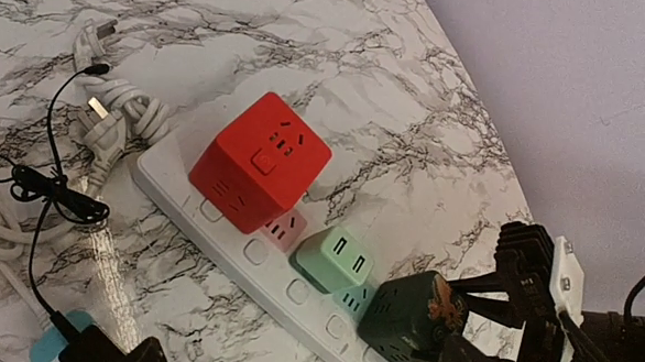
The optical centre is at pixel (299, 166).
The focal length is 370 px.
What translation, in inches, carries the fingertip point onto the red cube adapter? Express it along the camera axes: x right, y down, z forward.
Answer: (-0.9, -2.1, 4.5)
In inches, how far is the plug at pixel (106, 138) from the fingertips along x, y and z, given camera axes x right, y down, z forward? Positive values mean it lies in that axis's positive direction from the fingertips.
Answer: (-5.3, -2.9, 5.5)
